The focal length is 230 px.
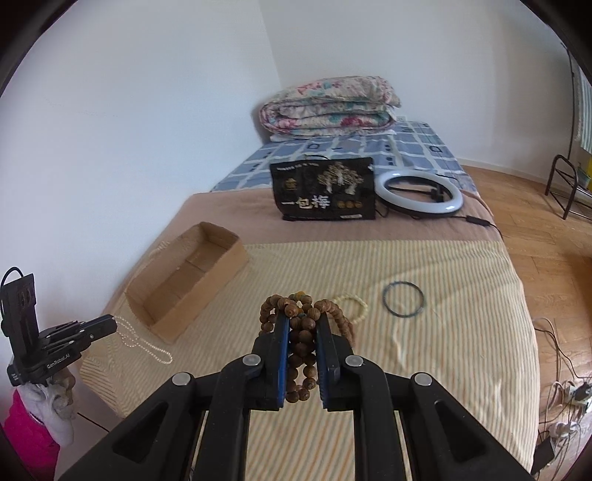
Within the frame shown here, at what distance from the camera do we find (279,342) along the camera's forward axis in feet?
0.294

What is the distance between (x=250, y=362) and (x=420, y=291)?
0.346m

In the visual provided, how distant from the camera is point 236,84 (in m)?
0.904

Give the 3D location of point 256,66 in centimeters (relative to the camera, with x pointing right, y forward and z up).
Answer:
(-25.3, 101.9, 117.1)

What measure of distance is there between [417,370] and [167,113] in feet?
3.242

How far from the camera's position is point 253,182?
31.90 inches

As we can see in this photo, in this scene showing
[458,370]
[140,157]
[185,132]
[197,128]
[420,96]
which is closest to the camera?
[458,370]

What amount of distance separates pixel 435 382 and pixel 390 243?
0.400m

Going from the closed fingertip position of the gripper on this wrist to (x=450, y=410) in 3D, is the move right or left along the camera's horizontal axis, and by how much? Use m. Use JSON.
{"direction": "right", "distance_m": 0.047}

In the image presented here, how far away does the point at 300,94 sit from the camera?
0.948 metres

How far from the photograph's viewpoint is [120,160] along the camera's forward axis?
48.2cm

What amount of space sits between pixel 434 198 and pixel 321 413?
1.819ft

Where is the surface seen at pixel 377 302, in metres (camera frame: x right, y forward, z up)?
(0.129, 0.349, -0.073)

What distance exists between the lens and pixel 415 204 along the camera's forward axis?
45.8 centimetres

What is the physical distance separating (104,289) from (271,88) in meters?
1.489

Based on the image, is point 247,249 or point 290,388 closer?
point 290,388

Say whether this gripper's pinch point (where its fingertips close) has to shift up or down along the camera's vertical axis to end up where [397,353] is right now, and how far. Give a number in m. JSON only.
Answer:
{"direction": "down", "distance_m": 0.100}

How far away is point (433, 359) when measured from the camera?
0.259 meters

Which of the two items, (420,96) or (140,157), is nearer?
(140,157)

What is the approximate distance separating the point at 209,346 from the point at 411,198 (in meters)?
0.575

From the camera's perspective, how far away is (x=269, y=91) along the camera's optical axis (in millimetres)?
1208

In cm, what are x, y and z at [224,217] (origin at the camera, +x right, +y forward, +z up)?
(-21.9, 64.6, 11.7)

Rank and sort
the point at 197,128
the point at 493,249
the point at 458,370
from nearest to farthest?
the point at 458,370, the point at 493,249, the point at 197,128

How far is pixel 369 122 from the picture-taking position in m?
0.982

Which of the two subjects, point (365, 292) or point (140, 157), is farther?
point (140, 157)

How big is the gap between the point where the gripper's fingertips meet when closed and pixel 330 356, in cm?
4.8

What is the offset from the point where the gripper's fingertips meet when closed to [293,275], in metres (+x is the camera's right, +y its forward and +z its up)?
(-0.010, 0.300, 0.001)
